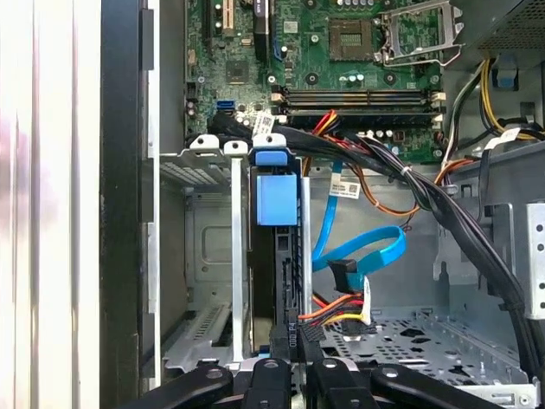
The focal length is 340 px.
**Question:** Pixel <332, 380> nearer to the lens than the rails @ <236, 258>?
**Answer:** yes

